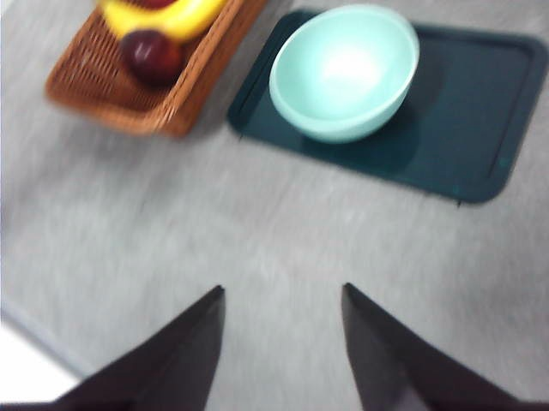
- hmm, the dark tray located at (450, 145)... left of my hand or right?
A: right
B: left
- A
- Is the plum located at (155, 59) less than 20 centimeters from the gripper's fingertips?
A: No
B: Yes
- A
- which way to nudge the arm for the basket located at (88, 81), left or right
A: right
B: left
- B
